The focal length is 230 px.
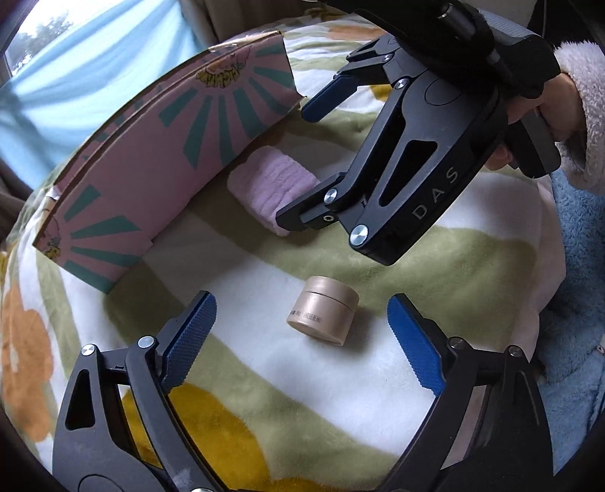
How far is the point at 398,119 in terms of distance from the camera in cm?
8.3

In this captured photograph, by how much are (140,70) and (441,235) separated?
1.227m

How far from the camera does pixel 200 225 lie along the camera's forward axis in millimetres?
199

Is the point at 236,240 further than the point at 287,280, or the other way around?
the point at 236,240

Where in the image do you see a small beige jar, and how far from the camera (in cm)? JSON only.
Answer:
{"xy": [323, 310], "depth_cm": 11.1}

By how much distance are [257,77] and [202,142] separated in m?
0.085

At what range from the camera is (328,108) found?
0.174 meters

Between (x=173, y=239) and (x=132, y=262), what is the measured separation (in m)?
0.052

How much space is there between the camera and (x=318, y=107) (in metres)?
0.174

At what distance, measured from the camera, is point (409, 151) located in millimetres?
71

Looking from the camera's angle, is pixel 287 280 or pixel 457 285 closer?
pixel 457 285

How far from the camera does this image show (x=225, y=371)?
13.0cm

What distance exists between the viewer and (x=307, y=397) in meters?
0.109

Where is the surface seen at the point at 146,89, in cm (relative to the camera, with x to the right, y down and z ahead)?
(-21.9, -19.7, 22.5)

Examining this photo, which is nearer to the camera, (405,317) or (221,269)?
(405,317)

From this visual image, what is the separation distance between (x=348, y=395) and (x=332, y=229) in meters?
0.115

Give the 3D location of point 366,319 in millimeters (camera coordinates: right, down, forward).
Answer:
(37, 52, 127)

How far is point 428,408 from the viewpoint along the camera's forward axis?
0.263 feet
